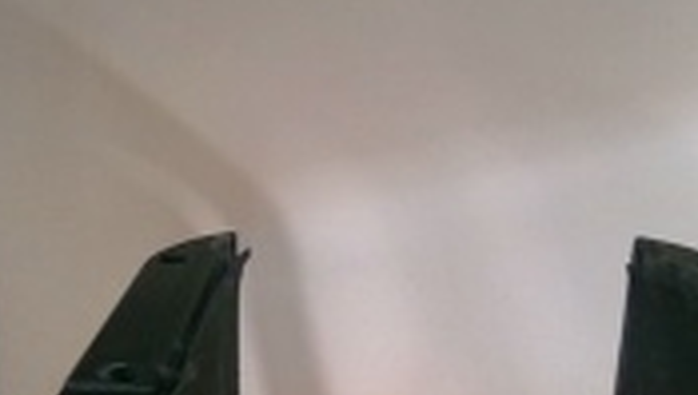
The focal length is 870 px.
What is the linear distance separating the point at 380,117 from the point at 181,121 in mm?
54

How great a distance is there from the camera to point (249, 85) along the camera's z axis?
210mm

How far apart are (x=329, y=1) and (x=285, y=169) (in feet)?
0.206

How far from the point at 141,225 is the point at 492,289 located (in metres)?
0.099

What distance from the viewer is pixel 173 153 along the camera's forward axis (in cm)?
22.2

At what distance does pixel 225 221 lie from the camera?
0.811 ft

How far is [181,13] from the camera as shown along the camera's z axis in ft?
0.599

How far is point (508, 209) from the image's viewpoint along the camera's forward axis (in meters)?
0.257

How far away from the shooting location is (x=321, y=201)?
252 millimetres

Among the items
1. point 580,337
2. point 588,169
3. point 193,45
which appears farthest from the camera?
point 588,169

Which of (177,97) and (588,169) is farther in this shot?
(588,169)

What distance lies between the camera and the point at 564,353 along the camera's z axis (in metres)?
0.237

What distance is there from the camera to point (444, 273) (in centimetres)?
24.9

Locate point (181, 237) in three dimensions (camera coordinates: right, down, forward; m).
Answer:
(-0.047, 0.011, 0.242)

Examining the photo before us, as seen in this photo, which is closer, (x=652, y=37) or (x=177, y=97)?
(x=177, y=97)

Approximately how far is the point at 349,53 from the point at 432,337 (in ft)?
0.272

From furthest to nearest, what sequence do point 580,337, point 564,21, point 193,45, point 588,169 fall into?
point 588,169
point 580,337
point 564,21
point 193,45

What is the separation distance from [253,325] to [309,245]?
0.028m

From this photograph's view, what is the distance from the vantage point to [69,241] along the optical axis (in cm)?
18.5

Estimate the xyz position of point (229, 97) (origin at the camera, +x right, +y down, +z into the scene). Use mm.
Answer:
(-29, -24, 211)

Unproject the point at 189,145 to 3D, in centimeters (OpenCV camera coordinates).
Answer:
(-4.1, -1.3, 22.1)

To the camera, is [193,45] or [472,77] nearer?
[193,45]

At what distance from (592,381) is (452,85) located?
0.289 feet
